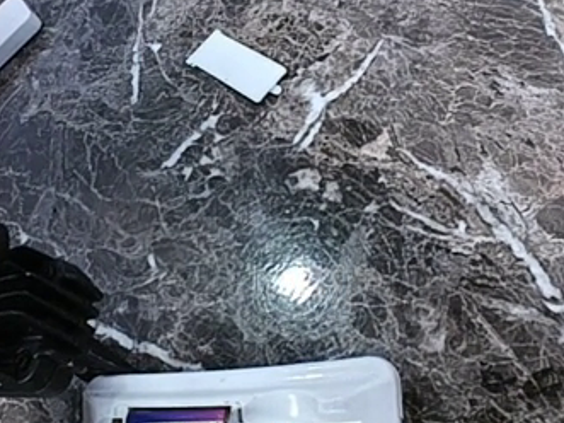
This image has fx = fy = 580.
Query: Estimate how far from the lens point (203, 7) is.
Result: around 340mm
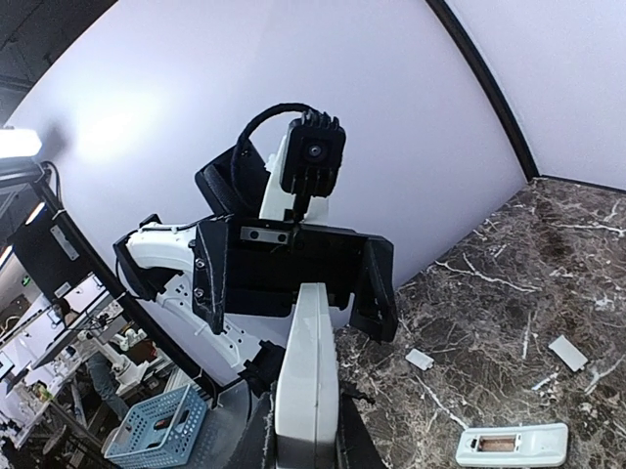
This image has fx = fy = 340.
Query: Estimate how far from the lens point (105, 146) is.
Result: around 641mm
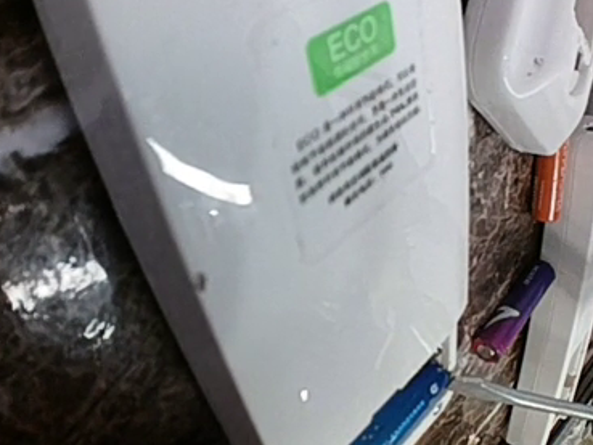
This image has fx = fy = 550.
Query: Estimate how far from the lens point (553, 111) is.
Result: around 110mm
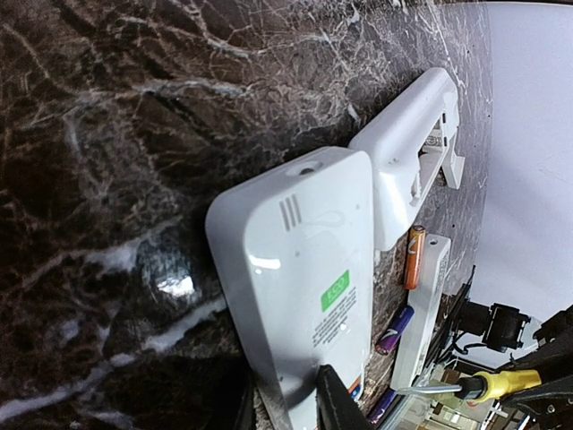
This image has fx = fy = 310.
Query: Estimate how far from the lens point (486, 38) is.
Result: around 442mm
